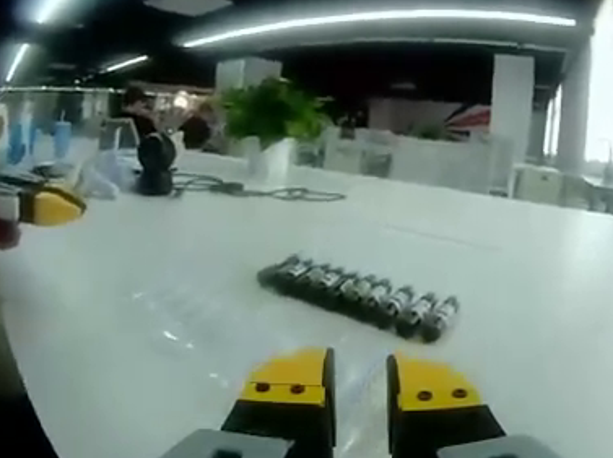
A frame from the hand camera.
please estimate depth for the surface at (286, 54)
Reply in plain English. The z-distance from the camera to the surface at (286, 54) is 5.39 m.
please estimate depth for the surface at (119, 12)
Reply in plain English. The z-distance from the camera to the surface at (119, 12) is 3.91 m.
please estimate depth for the surface at (147, 377)
Reply in plain English. The z-distance from the camera to the surface at (147, 377) is 0.21 m.
please estimate depth for the surface at (272, 343)
Reply in plain English. The z-distance from the camera to the surface at (272, 343) is 0.27 m.
please estimate depth for the surface at (355, 384)
Reply in plain English. The z-distance from the camera to the surface at (355, 384) is 0.22 m.
please estimate depth for the surface at (156, 77)
Reply in plain English. The z-distance from the camera to the surface at (156, 77) is 5.53 m.
Could you tell me how far apart the surface at (595, 163) and the surface at (272, 343) really are? Reply in plain English. In the real scene, the surface at (595, 163) and the surface at (272, 343) are separated by 3.73 m, point to point.
Is the surface at (595, 163) out past 4 m from the camera? No.
